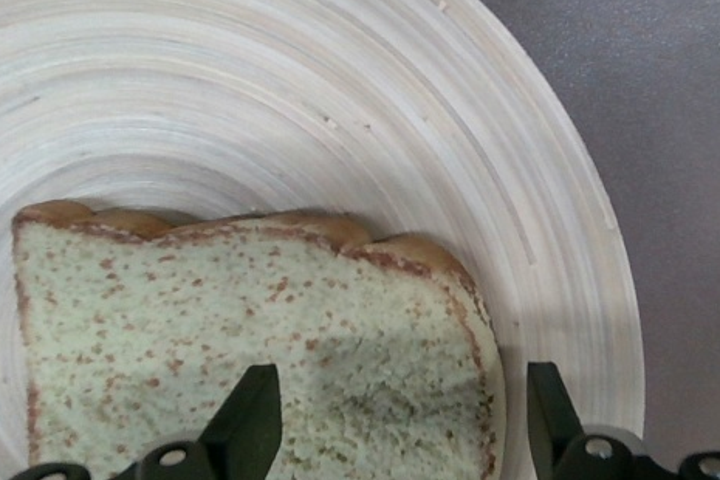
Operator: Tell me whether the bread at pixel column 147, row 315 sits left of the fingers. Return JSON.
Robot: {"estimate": true}
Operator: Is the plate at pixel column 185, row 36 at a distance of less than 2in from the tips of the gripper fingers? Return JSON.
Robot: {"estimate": false}
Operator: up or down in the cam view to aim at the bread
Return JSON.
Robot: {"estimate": "up"}
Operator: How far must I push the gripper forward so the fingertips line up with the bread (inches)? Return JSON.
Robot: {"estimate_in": 0.5}
